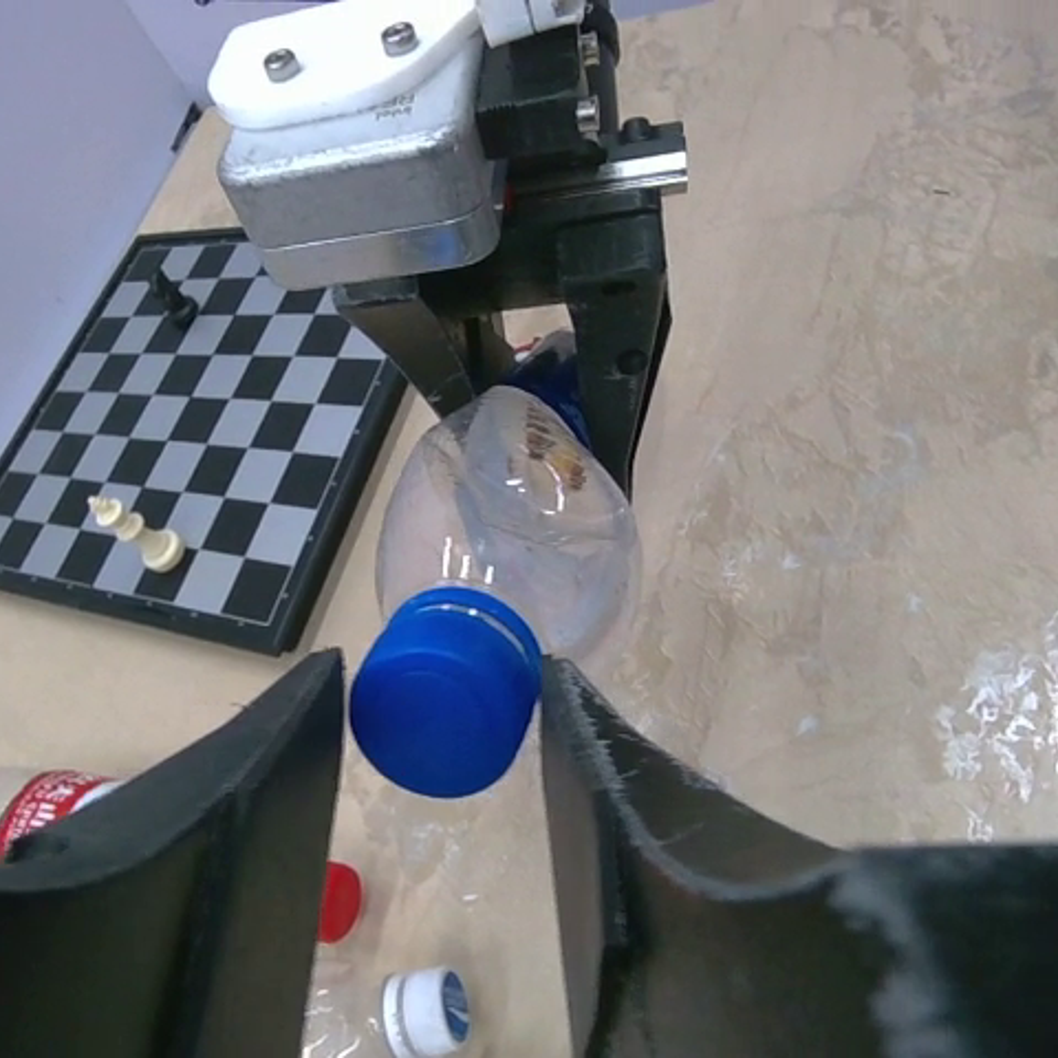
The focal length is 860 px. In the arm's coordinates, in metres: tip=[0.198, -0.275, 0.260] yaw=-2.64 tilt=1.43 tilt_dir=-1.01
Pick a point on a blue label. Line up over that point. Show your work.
Blue label: pixel (455, 997)
Where the gripper would land: (438, 677)
Offset right in the image ~ -0.092 m
Offset up in the image ~ -0.031 m
Image right, in the arm's axes = (cos(yaw), sin(yaw)) = (cos(-2.64), sin(-2.64)) = (-0.877, -0.481)
Image up, in the arm's axes = (-sin(yaw), cos(yaw)) = (0.481, -0.877)
Move = offset right * image right + offset up * image up = -0.092 * (-0.877, -0.481) + (-0.031) * (0.481, -0.877) = (0.066, 0.071) m
New position = tip + move = (0.198, -0.275) + (0.066, 0.071) = (0.264, -0.204) m
Length of the move = sqrt(0.066**2 + 0.071**2) = 0.097 m
Lined up to begin with (within 0.02 m)? 0.097 >= 0.02, so no
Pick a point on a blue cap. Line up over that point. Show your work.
Blue cap: pixel (444, 693)
Where the gripper would land: (438, 677)
Offset right in the image ~ 0.006 m
Offset up in the image ~ -0.008 m
Image right, in the arm's axes = (cos(yaw), sin(yaw)) = (cos(-2.64), sin(-2.64)) = (-0.877, -0.481)
Image up, in the arm's axes = (-sin(yaw), cos(yaw)) = (0.481, -0.877)
Move = offset right * image right + offset up * image up = 0.006 * (-0.877, -0.481) + (-0.008) * (0.481, -0.877) = (-0.009, 0.004) m
New position = tip + move = (0.198, -0.275) + (-0.009, 0.004) = (0.189, -0.271) m
Length of the move = sqrt((-0.009)**2 + 0.004**2) = 0.010 m
Lined up to begin with (within 0.02 m)? 0.010 < 0.02, so yes
